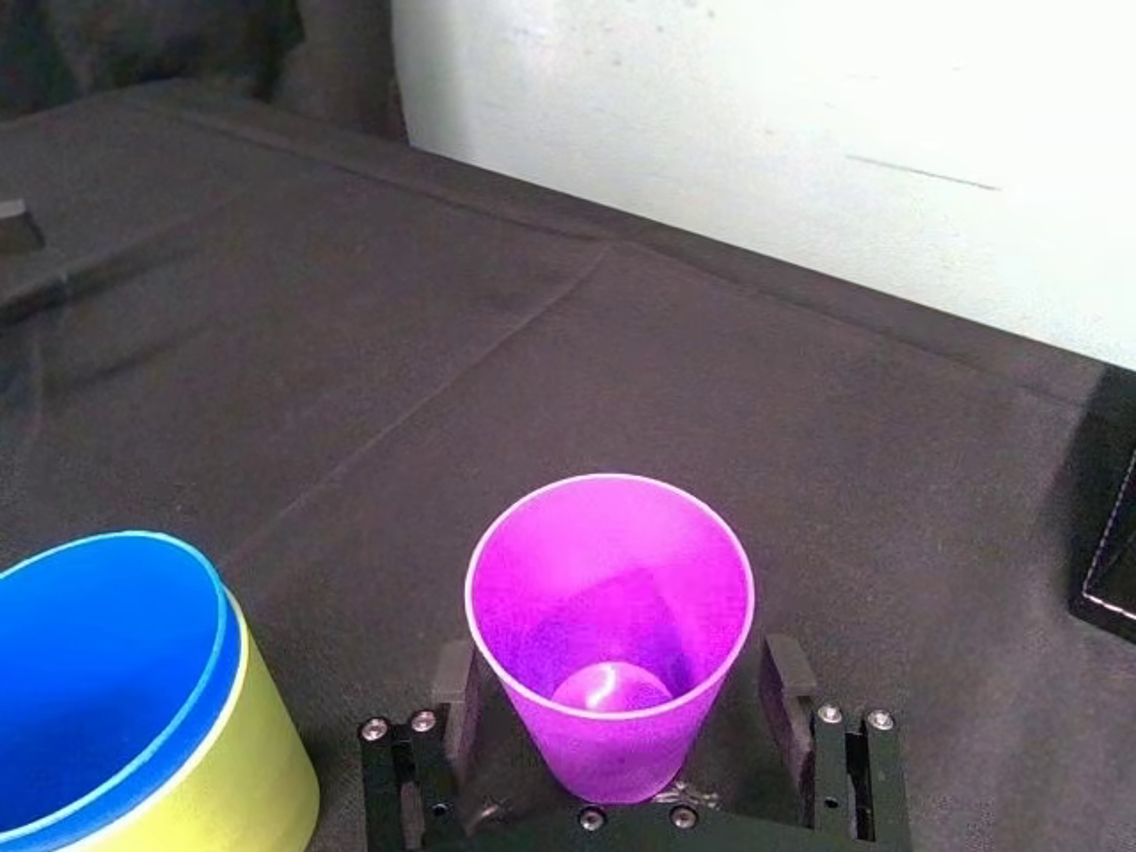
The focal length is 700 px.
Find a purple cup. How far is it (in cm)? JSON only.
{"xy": [609, 584], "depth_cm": 20.2}
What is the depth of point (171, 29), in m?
0.669
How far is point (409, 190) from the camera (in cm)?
48.6
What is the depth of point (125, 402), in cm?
33.8
